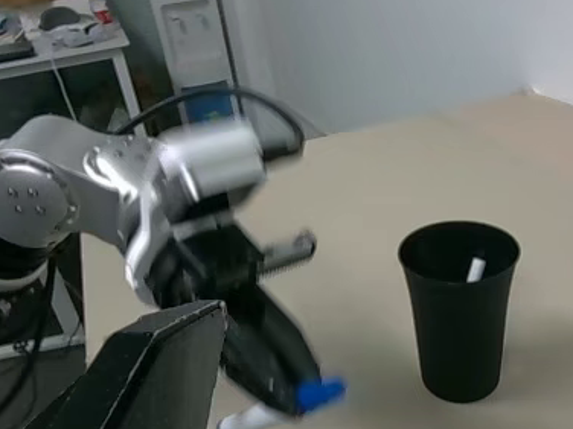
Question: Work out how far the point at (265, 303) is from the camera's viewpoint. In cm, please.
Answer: 29.5 centimetres

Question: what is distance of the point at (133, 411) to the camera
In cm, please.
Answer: 6.8 centimetres

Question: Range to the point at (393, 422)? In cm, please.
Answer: 40.6 centimetres

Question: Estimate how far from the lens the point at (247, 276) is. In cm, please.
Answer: 29.5 centimetres

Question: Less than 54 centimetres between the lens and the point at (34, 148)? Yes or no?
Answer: Yes

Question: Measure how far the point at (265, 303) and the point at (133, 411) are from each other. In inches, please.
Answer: 9.0 inches

